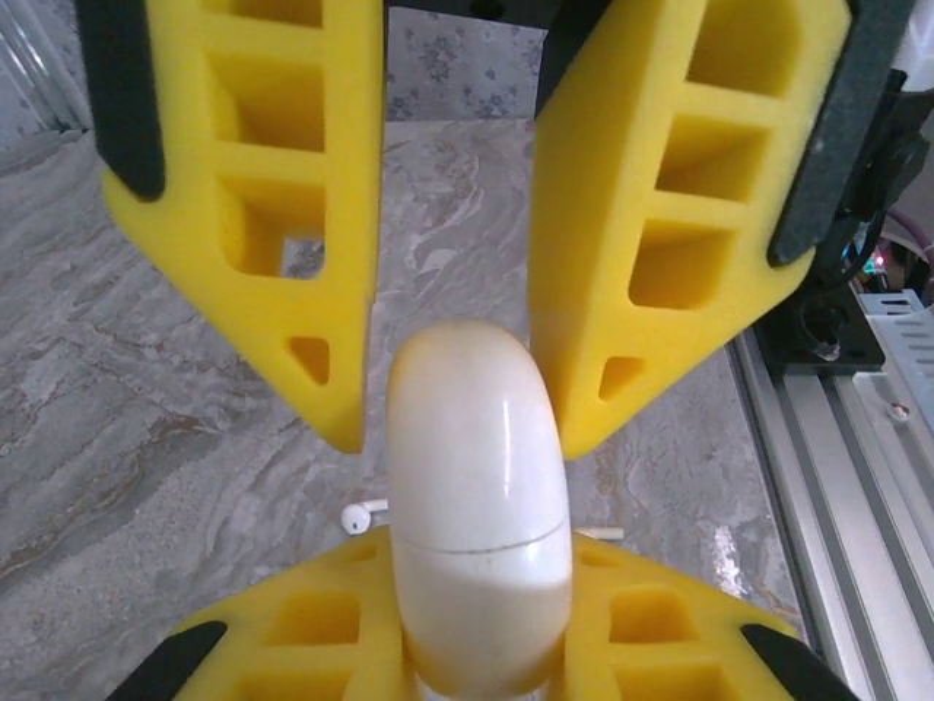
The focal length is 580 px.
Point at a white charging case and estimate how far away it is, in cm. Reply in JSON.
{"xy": [475, 440], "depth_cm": 5.8}
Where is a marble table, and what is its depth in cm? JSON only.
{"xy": [148, 440], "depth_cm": 35.8}
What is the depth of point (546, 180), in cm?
9.0
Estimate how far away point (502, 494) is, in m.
0.056
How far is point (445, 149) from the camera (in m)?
0.566
